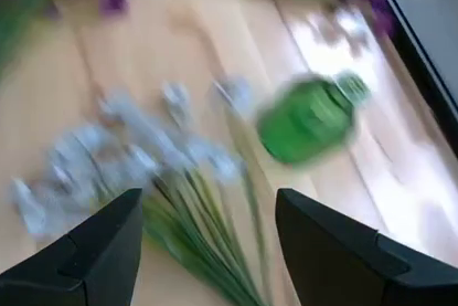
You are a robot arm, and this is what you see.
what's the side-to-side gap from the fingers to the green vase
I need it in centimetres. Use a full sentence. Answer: The lateral move that lines the hand up with the green vase is 8.0 cm to the right.
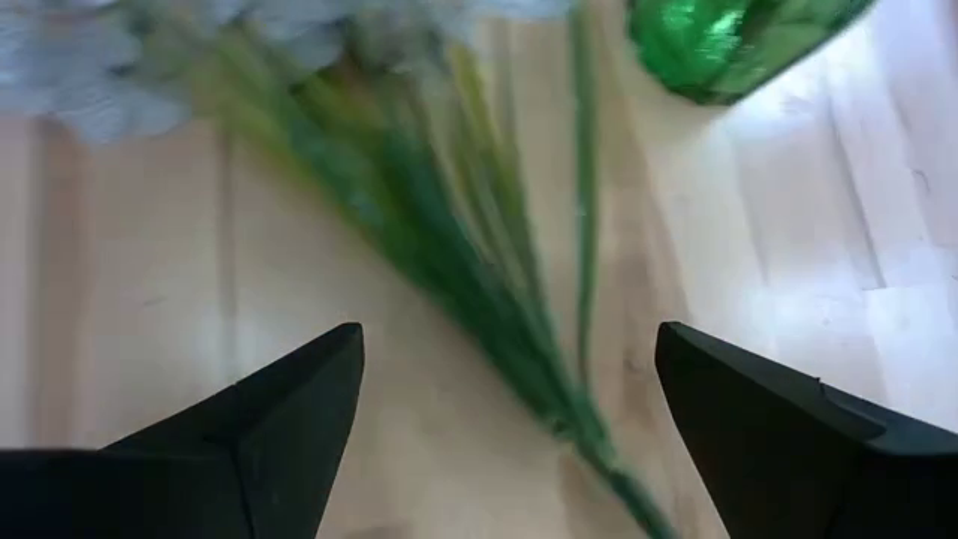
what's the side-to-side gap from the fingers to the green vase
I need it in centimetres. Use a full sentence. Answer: The lateral move that lines the hand up with the green vase is 6.8 cm to the right.
